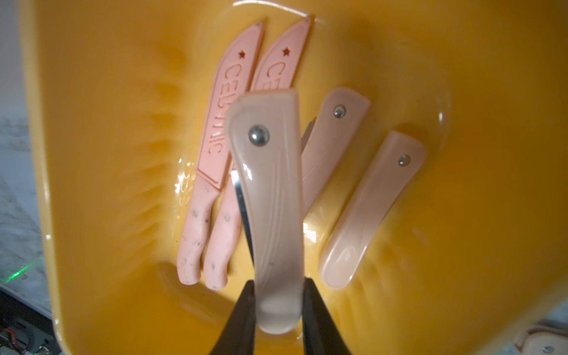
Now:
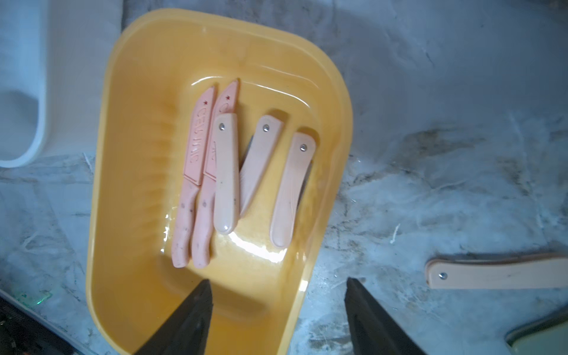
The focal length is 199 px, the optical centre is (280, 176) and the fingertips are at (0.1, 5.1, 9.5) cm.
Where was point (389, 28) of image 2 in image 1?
out of view
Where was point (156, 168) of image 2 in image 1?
[152, 158]
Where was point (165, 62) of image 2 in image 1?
out of view
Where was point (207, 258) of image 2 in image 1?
[225, 280]
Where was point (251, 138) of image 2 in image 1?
[310, 124]
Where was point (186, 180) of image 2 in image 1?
[201, 179]
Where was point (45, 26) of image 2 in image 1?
out of view
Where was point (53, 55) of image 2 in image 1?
out of view
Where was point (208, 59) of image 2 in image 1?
out of view
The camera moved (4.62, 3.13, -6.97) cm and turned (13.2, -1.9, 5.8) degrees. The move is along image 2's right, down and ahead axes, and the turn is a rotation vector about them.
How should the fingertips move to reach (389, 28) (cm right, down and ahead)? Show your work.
Same point in image 1: out of view, so can't triangulate
Depth ≈ 15.4 cm
Right of the camera ≈ 8.5 cm
Down from the camera ≈ -10.7 cm
From the fingertips = (right, down, depth) - fingertips = (8.5, -10.7, 15.4) - (0.1, 5.1, 9.5) = (8.4, -15.8, 5.9) cm
Would the fingertips close on that exact spot? no
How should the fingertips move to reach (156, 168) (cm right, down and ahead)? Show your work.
Same point in image 1: (152, 158)
Lens distortion: small
Without the rotation = (152, 158) rotated by (-13.2, 1.9, -5.8) degrees = (161, 217)
Shift in y = 217 - 168 = 49 px
Pixels from centre = 217 - 176 = 41 px
Depth = (focal length × move down - pixels from centre × move ahead) / shift = (199 × 3.13 - 41 × (-6.97)) / 49 = (622.87 - (-285.77)) / 49 = 908.64 / 49 = 18.5 cm
Right of the camera = (x - centre x) × depth / focal length = (156 - 280) × 18.5 / 199 = -11.5 cm
Down from the camera = (y - centre y) × depth / focal length = (168 - 176) × 18.5 / 199 = -0.7 cm
From the fingertips = (right, down, depth) - fingertips = (-11.5, -0.7, 18.5) - (0.1, 5.1, 9.5) = (-11.6, -5.8, 9.0) cm
Would the fingertips close on that exact spot? no
